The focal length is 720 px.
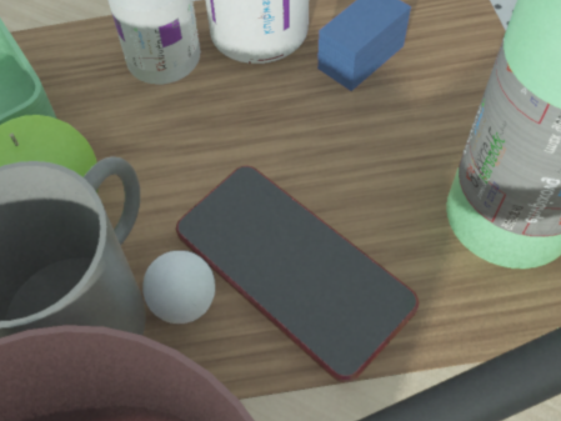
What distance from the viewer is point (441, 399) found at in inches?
11.37

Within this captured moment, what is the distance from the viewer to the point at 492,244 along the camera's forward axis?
0.440m

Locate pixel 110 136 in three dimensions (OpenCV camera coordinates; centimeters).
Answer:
(-12.3, -5.3, 50.8)

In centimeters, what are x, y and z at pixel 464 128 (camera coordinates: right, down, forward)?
(12.5, -5.7, 50.7)

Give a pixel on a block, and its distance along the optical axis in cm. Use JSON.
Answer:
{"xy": [362, 38], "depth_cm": 49.6}

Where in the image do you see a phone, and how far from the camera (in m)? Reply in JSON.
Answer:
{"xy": [299, 272], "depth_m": 0.445}

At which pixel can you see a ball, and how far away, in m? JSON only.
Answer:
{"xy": [179, 286], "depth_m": 0.405}

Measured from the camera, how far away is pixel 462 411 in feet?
0.938

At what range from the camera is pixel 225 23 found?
504 millimetres

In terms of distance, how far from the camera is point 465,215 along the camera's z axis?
1.452 feet

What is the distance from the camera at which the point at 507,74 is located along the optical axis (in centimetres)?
34.3

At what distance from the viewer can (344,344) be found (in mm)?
423

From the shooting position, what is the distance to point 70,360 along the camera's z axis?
13.50 inches
